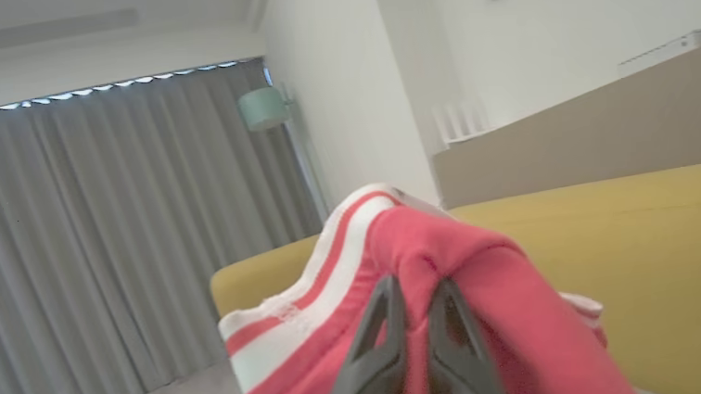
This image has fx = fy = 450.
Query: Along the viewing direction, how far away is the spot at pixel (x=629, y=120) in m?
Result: 1.00
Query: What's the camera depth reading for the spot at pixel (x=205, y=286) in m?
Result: 3.33
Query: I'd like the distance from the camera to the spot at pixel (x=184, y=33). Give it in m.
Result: 3.51
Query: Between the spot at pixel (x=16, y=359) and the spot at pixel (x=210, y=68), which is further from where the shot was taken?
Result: spot at pixel (x=210, y=68)
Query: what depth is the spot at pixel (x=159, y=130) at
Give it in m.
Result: 3.42
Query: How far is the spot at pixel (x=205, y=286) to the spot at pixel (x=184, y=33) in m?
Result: 1.79
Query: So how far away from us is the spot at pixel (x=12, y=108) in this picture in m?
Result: 3.17
